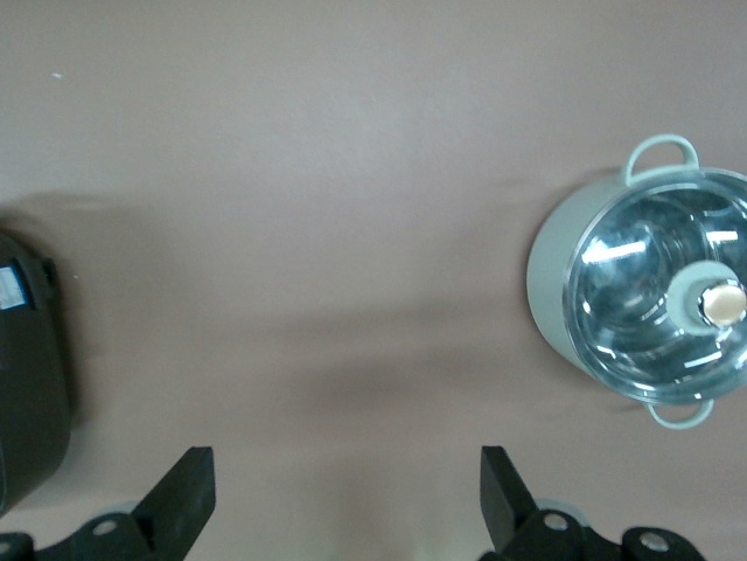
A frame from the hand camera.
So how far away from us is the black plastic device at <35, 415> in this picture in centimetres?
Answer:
51.6
